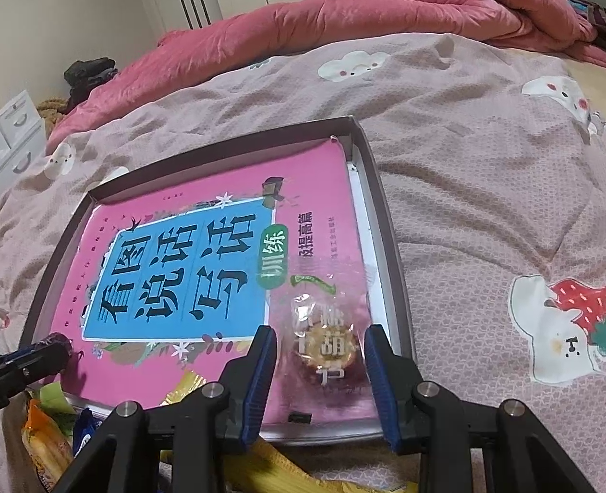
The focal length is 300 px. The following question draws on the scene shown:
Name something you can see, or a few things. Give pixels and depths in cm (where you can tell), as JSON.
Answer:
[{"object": "orange packet", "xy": [43, 440]}, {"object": "yellow packet", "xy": [307, 484], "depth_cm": 7.2}, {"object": "patterned bedspread", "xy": [518, 191], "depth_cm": 16.7}, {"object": "rolled pink quilt", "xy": [422, 3]}, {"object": "clear-wrapped round yellow snack", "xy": [324, 347]}, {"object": "book", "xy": [182, 267], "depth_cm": 19.9}]

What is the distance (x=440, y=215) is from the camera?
0.173 metres

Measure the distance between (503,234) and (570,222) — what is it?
62mm

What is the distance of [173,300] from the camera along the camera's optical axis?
7.20 inches

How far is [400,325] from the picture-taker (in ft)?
0.389

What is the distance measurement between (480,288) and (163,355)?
0.625 ft

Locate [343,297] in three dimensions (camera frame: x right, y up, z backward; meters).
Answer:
(0.022, -0.027, -0.156)

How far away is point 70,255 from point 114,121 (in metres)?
0.343

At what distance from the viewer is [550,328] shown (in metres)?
0.112

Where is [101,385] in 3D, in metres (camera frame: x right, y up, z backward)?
(-0.142, -0.094, -0.153)

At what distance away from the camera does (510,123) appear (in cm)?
19.6

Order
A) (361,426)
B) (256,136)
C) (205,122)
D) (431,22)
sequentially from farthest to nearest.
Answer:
(431,22) → (205,122) → (256,136) → (361,426)

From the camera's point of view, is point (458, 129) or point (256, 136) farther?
point (256, 136)

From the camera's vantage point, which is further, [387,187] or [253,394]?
[387,187]

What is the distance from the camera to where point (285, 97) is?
1.060 feet

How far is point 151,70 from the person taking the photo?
1.760 feet

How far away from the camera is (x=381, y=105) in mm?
257

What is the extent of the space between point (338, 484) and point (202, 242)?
180mm
